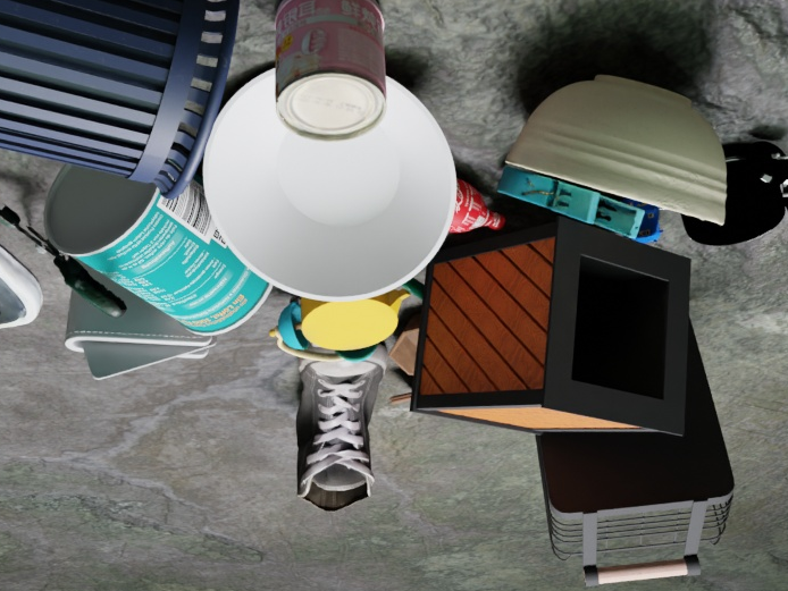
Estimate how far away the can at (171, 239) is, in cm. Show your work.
Edges: (58, 174), (264, 300)
True size across the view: about 17.6 cm
Apparent size = sqrt((264 - 58)^2 + (300 - 174)^2) = 241 px
Focal length: about 1040 px
Distance = focal length * true size / apparent size = 1040 * 17.6 / 241 = 76.0 cm
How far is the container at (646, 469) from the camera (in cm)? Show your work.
Edges: (690, 329), (688, 575)
True size across the view: about 23.8 cm
Apparent size = sqrt((690 - 688)^2 + (575 - 329)^2) = 246 px
Distance = focal length * true size / apparent size = 1040 * 23.8 / 246 = 100.6 cm
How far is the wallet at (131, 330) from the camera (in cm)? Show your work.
Edges: (71, 293), (185, 358)
True size across the view: about 10.7 cm
Apparent size = sqrt((185 - 71)^2 + (358 - 293)^2) = 131 px
Distance = focal length * true size / apparent size = 1040 * 10.7 / 131 = 84.9 cm
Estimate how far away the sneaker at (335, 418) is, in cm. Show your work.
Edges: (341, 359), (331, 510)
True size across the view: about 15.5 cm
Apparent size = sqrt((341 - 331)^2 + (510 - 359)^2) = 151 px
Distance = focal length * true size / apparent size = 1040 * 15.5 / 151 = 106.8 cm
